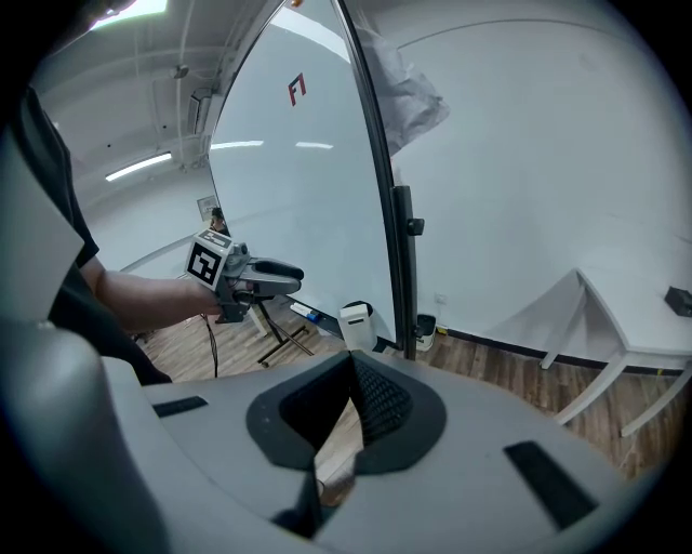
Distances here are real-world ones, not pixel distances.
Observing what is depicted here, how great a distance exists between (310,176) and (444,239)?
97.0 centimetres

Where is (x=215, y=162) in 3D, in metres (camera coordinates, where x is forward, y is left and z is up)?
(0.679, 0.764, 0.643)

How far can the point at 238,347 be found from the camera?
5.271ft

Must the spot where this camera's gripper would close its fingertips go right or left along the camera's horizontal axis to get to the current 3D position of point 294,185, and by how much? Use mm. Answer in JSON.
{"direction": "left", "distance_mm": 114}

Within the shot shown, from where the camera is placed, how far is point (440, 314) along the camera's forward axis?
1.205 m

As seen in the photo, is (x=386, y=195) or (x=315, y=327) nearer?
(x=386, y=195)

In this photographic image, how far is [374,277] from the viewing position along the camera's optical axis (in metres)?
0.307

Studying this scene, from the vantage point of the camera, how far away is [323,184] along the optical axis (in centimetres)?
28.3

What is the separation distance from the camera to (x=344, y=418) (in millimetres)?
864

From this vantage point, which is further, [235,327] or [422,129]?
[235,327]

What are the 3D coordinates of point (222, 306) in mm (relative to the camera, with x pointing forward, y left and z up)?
(252, 229, -60)

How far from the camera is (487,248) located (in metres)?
0.807

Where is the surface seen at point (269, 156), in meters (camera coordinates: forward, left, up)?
(0.347, 0.203, 0.306)

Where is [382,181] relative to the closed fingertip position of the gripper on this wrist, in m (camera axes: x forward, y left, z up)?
(0.106, -0.056, 0.185)

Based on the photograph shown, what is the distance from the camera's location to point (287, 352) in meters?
1.436

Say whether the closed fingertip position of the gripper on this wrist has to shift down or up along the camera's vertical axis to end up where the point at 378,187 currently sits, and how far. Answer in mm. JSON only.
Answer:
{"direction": "up", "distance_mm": 179}

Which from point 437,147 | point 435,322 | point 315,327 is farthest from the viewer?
point 315,327

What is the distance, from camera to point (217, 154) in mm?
606

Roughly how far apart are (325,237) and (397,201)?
182 mm

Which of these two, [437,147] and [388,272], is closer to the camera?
[388,272]

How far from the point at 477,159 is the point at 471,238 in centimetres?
45.9

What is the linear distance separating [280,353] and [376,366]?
1672 mm

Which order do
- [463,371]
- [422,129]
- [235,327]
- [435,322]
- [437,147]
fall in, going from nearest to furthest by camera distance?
[422,129]
[437,147]
[463,371]
[435,322]
[235,327]

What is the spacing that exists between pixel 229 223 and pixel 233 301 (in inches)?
36.51

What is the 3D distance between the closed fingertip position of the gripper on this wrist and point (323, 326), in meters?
0.388

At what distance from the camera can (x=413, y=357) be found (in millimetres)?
349

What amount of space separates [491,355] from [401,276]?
136.6 cm
